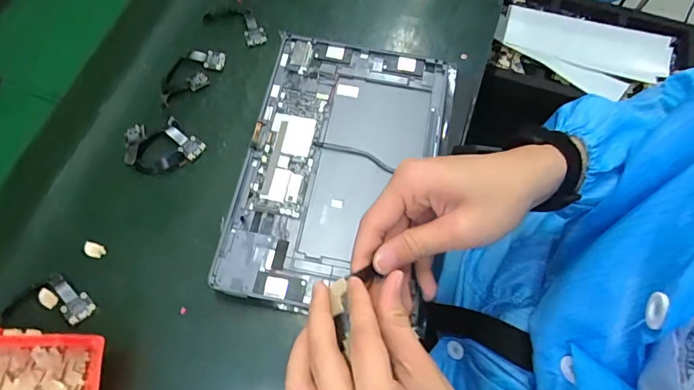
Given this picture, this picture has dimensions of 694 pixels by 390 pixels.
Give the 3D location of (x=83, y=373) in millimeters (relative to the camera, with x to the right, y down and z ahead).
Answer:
(-204, 137, 357)

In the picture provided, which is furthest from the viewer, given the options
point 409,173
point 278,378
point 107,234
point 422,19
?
point 422,19

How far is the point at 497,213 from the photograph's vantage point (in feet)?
0.94

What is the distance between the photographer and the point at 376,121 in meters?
0.42

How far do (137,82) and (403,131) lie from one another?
0.28 m

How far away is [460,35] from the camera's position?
1.555ft

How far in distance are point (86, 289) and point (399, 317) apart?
10.79 inches

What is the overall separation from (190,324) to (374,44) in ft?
1.07

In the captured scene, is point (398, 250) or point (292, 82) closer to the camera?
point (398, 250)

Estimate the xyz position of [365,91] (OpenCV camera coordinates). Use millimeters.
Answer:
(18, -101, 431)

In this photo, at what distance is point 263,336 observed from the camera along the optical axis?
0.37 m

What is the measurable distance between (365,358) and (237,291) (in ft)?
0.48

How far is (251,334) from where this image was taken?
0.37 meters

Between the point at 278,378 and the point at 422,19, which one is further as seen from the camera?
the point at 422,19

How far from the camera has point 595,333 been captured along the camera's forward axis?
0.33 m

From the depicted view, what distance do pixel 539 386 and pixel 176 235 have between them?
1.099 feet

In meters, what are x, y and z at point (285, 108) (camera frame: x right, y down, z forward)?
(-0.058, -0.082, 0.422)

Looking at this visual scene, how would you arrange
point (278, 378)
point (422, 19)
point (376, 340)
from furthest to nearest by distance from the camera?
1. point (422, 19)
2. point (278, 378)
3. point (376, 340)

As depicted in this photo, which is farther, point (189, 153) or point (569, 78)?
point (569, 78)

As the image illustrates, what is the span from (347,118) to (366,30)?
0.390ft

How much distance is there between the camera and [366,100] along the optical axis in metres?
0.43

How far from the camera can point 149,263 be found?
1.295 ft

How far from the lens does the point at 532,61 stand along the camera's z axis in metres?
0.70
